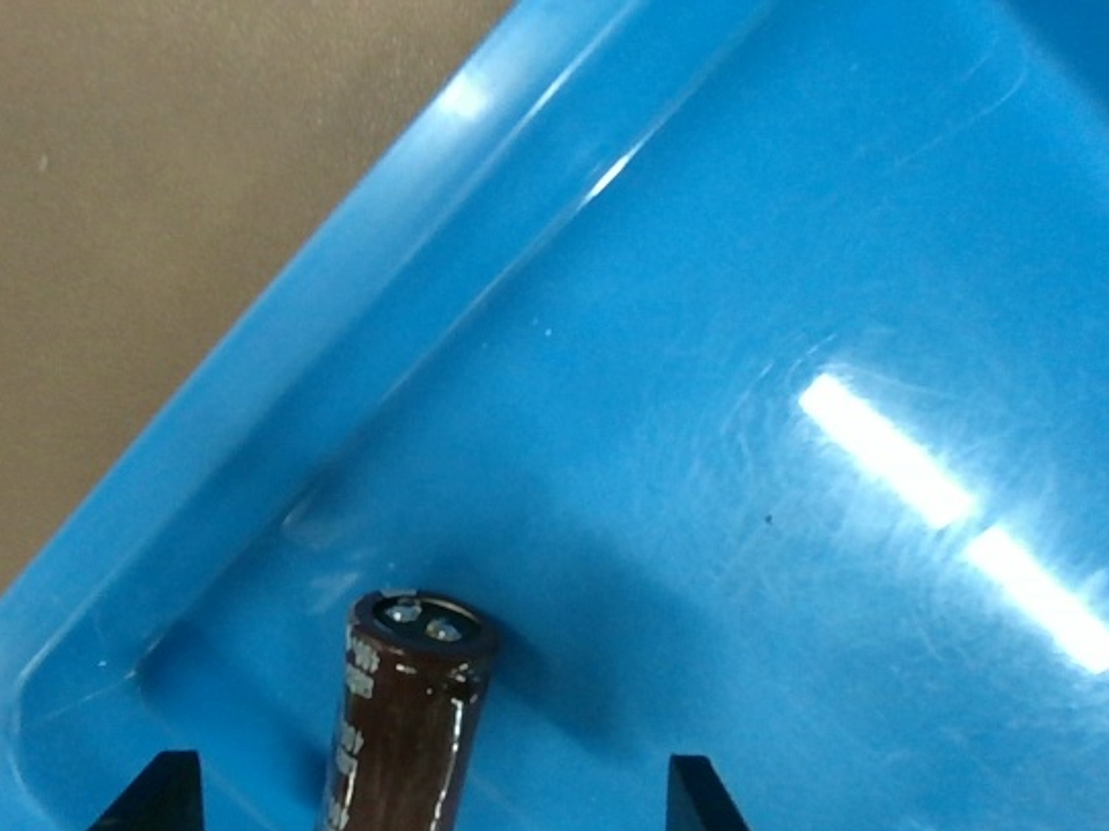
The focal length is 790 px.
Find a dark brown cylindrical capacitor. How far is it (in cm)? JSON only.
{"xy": [421, 652], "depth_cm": 14.0}
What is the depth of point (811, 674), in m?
0.160
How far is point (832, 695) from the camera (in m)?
0.160
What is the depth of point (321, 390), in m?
0.137
